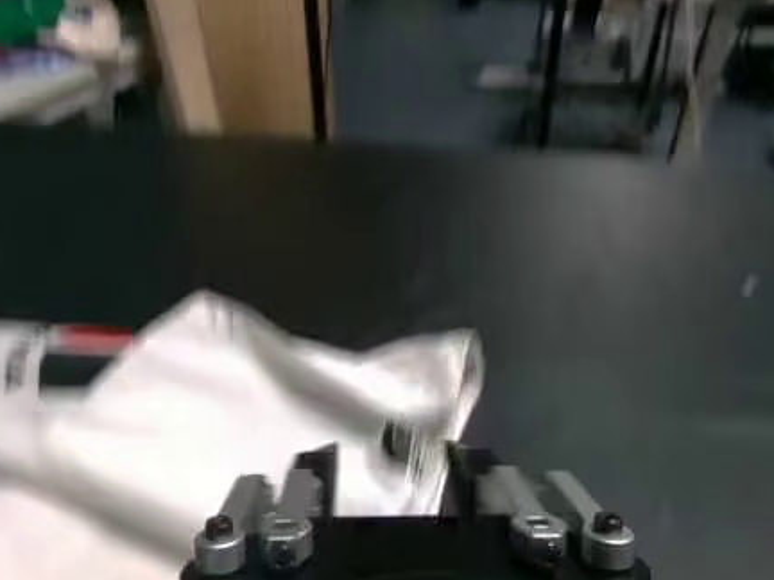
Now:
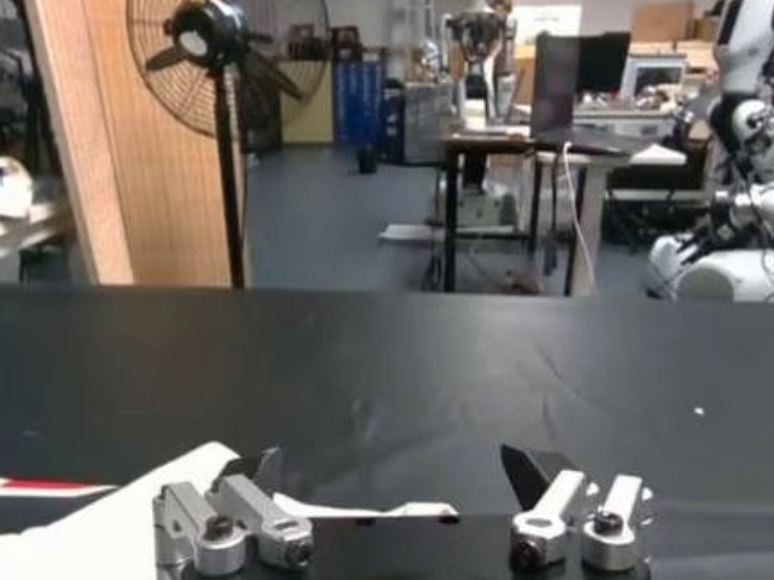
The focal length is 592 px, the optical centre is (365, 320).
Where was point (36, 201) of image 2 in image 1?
[124, 41]
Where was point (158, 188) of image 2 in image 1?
[243, 25]
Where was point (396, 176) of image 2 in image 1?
[499, 10]
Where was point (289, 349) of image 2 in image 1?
[356, 209]
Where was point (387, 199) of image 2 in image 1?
[486, 38]
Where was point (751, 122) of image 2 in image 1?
out of view
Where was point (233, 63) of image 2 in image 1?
out of view
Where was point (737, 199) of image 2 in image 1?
out of view
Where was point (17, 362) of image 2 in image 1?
[114, 208]
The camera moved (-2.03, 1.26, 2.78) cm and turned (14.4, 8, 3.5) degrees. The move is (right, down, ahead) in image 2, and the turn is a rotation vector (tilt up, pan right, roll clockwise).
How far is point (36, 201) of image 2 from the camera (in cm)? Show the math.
Same point in image 1: (124, 41)
Lens distortion: small
Corrected for the turn = (124, 41) rotated by (-14.4, -8, -3.5) degrees = (33, 211)
Parallax in y = 211 - 201 = 10 px
Pixels from centre = 211 - 320 = -109 px
Depth = (focal length × move down - pixels from centre × move ahead) / parallax = (592 × 1.26 - (-109) × 2.78) / 10 = (745.92 - (-303.02)) / 10 = 1048.94 / 10 = 104.9 cm
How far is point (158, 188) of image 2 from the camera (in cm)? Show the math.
Same point in image 1: (243, 25)
Lens distortion: small
Corrected for the turn = (243, 25) rotated by (-14.4, -8, -3.5) degrees = (155, 195)
Parallax in y = 195 - 188 = 7 px, too small to triangulate
Depth by eye ≈ 195.0 cm
